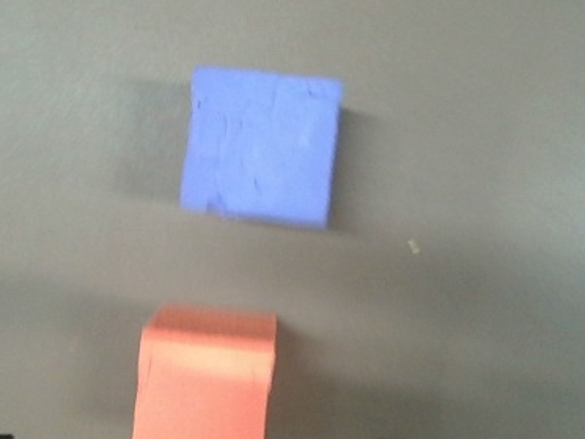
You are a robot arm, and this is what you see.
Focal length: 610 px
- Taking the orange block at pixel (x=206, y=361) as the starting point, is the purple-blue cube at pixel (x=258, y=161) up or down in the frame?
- up
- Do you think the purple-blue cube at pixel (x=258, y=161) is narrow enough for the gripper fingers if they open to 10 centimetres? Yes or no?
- yes
